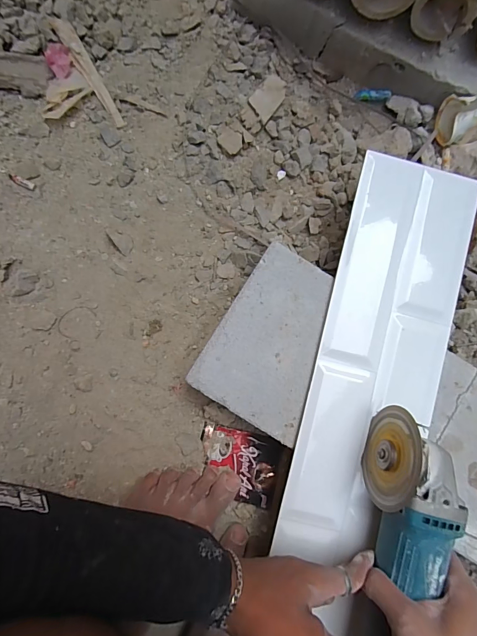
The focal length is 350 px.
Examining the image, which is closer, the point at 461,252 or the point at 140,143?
the point at 461,252

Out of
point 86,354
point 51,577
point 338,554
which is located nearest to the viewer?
point 51,577

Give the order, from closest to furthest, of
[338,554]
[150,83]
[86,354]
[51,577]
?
1. [51,577]
2. [338,554]
3. [86,354]
4. [150,83]

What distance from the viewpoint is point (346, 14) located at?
18.42 inches

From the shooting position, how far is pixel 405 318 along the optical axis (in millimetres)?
410

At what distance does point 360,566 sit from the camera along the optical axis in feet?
1.12

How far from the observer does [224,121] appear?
0.50m

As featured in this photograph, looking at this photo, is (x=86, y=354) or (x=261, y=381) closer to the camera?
(x=261, y=381)

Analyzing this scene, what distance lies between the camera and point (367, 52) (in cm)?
48.7

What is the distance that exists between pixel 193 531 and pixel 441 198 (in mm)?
447

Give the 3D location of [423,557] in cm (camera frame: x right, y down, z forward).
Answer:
(17.1, 22.1, 32.1)

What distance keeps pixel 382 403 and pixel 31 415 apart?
0.42 metres

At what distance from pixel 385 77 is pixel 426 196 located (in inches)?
8.88

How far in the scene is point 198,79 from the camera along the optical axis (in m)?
0.50

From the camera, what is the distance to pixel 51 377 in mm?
430

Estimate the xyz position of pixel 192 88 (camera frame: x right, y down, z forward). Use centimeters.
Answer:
(-6.5, -32.8, 49.5)

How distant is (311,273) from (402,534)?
0.28 meters

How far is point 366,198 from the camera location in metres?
0.41

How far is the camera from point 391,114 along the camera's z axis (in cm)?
53.4

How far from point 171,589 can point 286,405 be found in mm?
212

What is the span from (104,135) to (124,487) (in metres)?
0.47

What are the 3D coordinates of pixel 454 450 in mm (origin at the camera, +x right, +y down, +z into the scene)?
(257, 158, 414)

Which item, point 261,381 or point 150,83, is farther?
point 150,83
